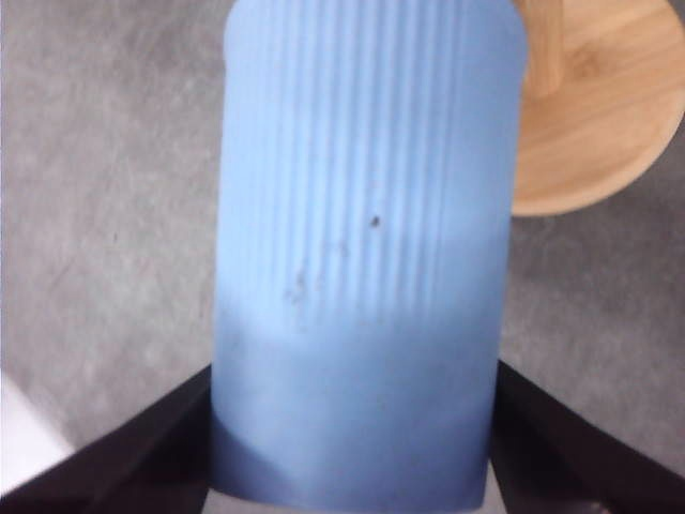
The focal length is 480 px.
### Could you tell me how far apart the spot at pixel x=482, y=244 and the spot at pixel x=59, y=186 really are? Use a full sentence.
A string stretched from the spot at pixel x=482, y=244 to the spot at pixel x=59, y=186 would measure 17.7 inches.

### Could you tell me how far apart the ribbed wall near x=359, y=269 and the spot at pixel x=94, y=387 really are? Use a full sentence.
A string stretched from the ribbed wall near x=359, y=269 to the spot at pixel x=94, y=387 would measure 14.6 inches.

### Could you tell me how far apart the spot at pixel x=341, y=32 and the spot at pixel x=549, y=81 really are? Use a full sentence.
A string stretched from the spot at pixel x=341, y=32 to the spot at pixel x=549, y=81 would measure 8.5 inches.

### Could you tell me how far apart the spot at pixel x=552, y=23 and the spot at pixel x=77, y=495 really are? Use a full sentence.
A string stretched from the spot at pixel x=552, y=23 to the spot at pixel x=77, y=495 would measure 9.5 inches.

